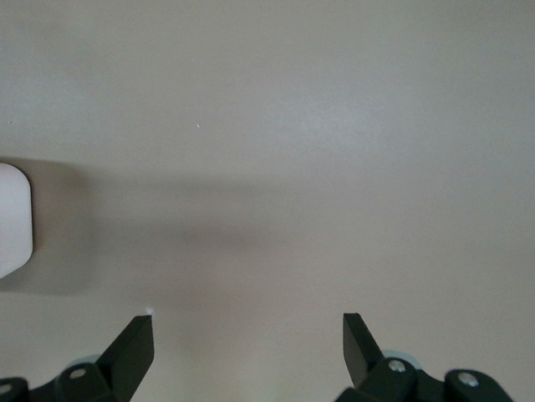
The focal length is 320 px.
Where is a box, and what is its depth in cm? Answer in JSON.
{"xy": [12, 220], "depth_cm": 53.3}
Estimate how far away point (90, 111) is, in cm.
56.4
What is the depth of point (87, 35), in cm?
54.3
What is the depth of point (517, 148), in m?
0.556
